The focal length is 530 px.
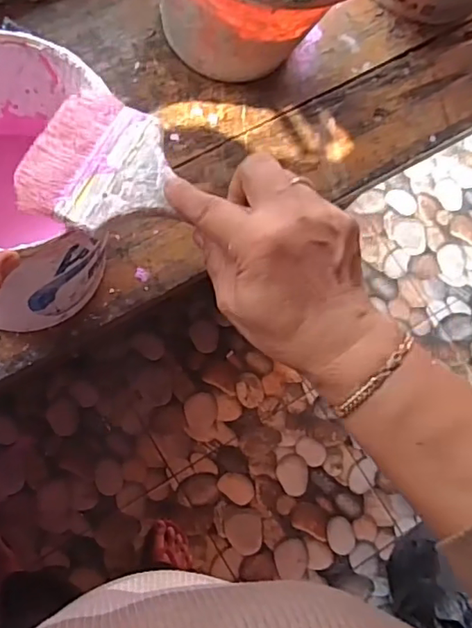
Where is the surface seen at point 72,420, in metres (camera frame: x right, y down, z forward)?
(-0.367, 0.239, 1.094)

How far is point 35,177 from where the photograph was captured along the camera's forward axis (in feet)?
1.13

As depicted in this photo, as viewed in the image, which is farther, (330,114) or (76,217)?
(330,114)

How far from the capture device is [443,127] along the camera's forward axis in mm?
690

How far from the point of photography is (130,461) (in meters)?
1.12

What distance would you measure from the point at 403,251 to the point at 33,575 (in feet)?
3.75

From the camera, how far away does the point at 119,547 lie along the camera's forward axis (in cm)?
105.0

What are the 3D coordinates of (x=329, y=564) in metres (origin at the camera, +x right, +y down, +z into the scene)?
(0.186, 0.559, 1.183)

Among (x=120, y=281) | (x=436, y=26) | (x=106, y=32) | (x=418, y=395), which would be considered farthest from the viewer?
(x=436, y=26)

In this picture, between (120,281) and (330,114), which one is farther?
(330,114)

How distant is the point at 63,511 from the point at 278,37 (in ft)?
3.04

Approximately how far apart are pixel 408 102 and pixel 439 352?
830 mm

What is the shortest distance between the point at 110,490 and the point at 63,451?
0.13m

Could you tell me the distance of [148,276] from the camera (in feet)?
1.81

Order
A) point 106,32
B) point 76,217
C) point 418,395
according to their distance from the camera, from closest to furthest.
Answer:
point 418,395, point 76,217, point 106,32

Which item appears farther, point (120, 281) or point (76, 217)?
point (120, 281)

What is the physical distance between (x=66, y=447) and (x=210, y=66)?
0.80 m

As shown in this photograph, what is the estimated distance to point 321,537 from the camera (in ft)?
3.91

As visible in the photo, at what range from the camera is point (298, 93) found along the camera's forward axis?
67.1 cm

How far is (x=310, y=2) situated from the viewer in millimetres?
511

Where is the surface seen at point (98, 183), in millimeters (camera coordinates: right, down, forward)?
(-95, -83, 346)

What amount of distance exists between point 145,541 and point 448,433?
927mm

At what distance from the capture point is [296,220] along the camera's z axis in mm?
303
